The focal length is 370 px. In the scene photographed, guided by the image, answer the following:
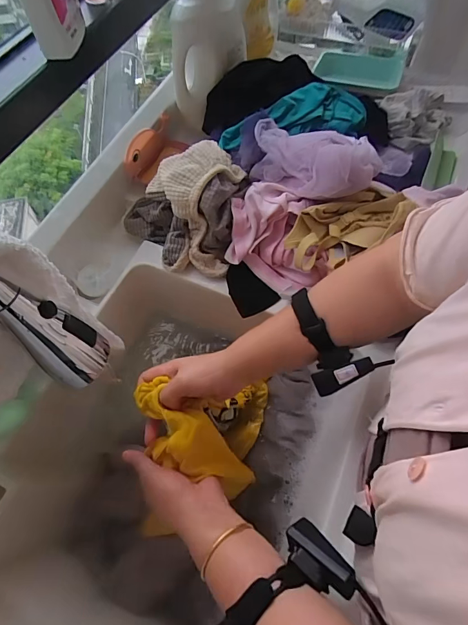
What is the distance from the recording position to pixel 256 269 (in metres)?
0.60

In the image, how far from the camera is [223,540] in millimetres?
400

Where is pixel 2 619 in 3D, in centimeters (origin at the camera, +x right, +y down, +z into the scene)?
(-26.6, 35.1, 42.9)

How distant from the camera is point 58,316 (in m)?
0.28

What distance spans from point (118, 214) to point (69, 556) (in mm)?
561

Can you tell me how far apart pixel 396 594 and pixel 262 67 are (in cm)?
75.2

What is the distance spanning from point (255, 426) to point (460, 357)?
1.441ft

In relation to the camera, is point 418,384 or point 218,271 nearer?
point 418,384

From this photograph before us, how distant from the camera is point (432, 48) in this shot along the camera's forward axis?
0.78 m

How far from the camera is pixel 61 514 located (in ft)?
1.79

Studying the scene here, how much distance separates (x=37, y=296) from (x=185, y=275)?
36.4 centimetres

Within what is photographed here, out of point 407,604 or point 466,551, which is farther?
point 407,604

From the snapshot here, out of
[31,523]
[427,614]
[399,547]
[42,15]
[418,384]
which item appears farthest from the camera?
[31,523]

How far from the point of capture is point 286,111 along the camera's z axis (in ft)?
2.13

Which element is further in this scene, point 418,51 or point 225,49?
point 418,51

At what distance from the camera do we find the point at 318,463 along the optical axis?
613 millimetres

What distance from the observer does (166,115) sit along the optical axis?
0.71m

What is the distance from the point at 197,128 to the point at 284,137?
0.838 feet

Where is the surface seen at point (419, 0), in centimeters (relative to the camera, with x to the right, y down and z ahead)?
(36.6, -62.1, 74.1)

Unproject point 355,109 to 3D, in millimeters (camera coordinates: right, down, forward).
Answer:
(214, -361, 662)

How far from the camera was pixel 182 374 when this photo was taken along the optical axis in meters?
0.47

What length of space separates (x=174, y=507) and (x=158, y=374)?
158 millimetres

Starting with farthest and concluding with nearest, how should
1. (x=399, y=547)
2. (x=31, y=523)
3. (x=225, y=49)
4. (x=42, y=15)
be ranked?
(x=225, y=49)
(x=31, y=523)
(x=42, y=15)
(x=399, y=547)
